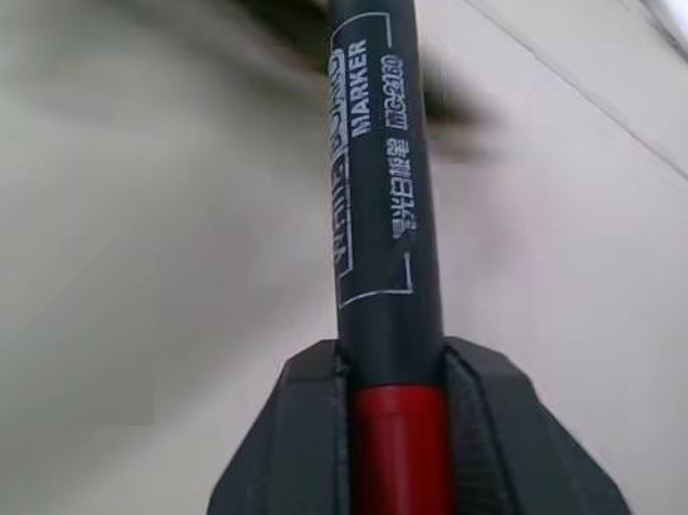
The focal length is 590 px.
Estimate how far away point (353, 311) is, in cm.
9.1
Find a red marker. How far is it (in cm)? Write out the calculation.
Position in the image: (384, 235)
Edges: (339, 303), (440, 297)
Apparent size = sqrt((440 - 339)**2 + (303 - 297)**2) = 101 px
Physical size ~ 1.6 cm
Depth = focal length * physical size / apparent size = 590 * 1.6 / 101 = 9.3 cm
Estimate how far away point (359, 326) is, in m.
0.09
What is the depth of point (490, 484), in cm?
6.5
